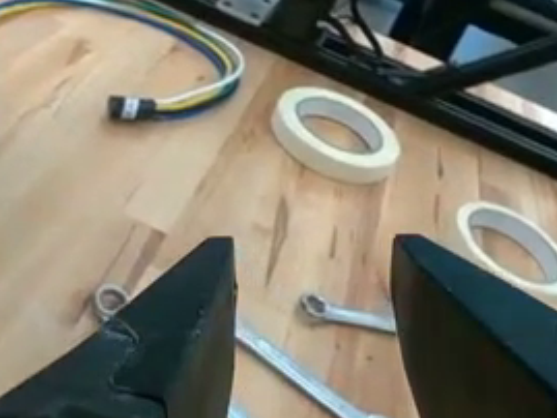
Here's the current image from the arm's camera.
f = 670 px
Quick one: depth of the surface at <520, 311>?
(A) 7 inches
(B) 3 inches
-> B
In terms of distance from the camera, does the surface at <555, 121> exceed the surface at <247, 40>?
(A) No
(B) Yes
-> B
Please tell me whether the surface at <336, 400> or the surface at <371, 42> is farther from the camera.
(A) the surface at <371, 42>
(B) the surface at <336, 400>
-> A
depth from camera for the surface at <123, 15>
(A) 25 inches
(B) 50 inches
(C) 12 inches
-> A
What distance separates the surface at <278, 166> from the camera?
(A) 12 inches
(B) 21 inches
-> B
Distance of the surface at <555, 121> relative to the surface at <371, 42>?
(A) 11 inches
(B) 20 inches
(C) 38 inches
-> A
